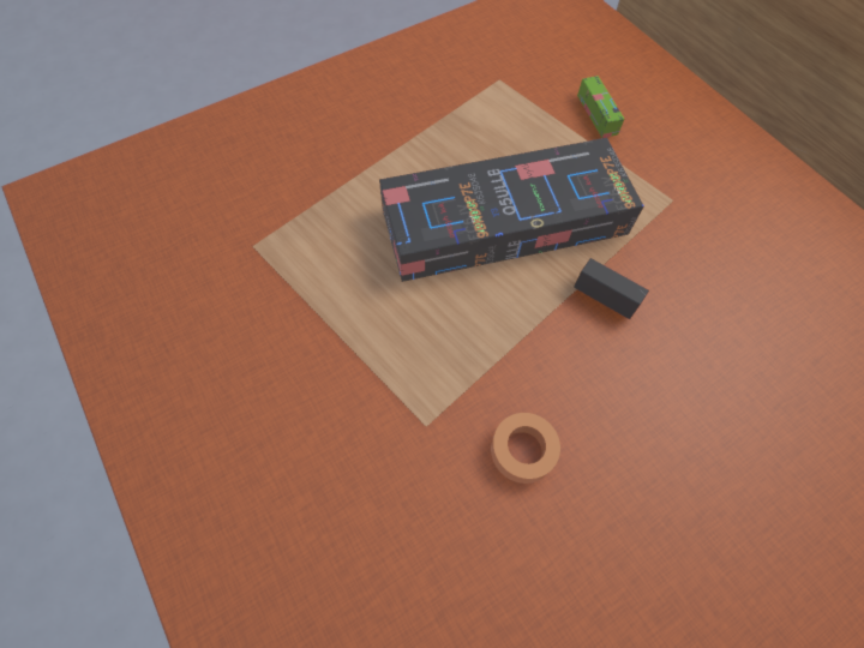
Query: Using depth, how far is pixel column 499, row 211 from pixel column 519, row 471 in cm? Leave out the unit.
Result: 24.2
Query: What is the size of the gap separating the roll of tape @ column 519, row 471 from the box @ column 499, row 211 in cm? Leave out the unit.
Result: 16.1
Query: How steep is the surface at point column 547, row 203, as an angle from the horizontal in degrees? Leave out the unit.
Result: 0
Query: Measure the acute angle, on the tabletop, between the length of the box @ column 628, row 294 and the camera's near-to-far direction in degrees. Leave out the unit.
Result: 56
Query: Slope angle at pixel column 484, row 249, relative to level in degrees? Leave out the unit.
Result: 90
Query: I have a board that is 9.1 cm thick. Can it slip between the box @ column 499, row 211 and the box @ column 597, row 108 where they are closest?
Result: No
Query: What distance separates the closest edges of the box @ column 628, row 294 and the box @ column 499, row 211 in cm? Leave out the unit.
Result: 3.4
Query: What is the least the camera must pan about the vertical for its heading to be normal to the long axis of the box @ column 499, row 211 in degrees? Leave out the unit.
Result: 14
